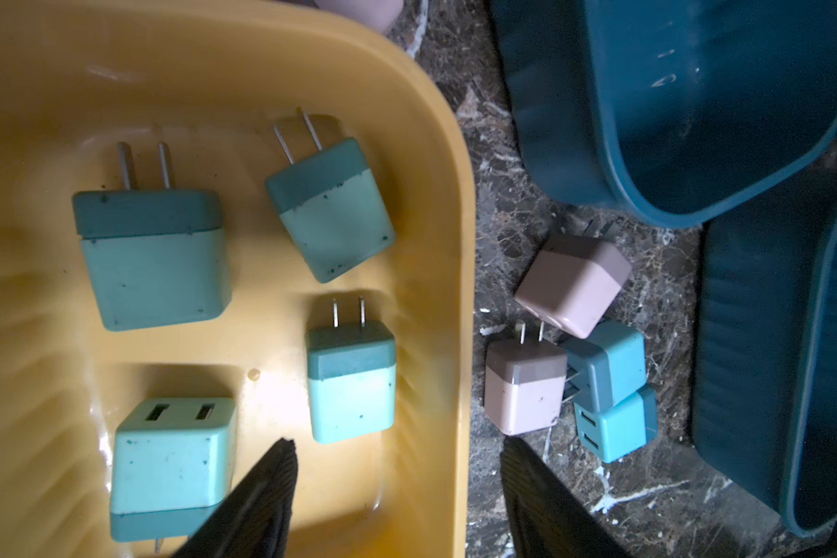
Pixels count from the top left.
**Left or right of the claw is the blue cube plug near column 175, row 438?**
Left.

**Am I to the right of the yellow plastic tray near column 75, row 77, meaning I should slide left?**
Yes.

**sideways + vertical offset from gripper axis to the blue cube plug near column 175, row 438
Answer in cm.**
Left by 8.8 centimetres / down by 2.3 centimetres.

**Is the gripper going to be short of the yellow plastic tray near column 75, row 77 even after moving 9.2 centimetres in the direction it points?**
No.

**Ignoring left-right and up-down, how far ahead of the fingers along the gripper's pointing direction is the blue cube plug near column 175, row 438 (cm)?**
2.2 centimetres.

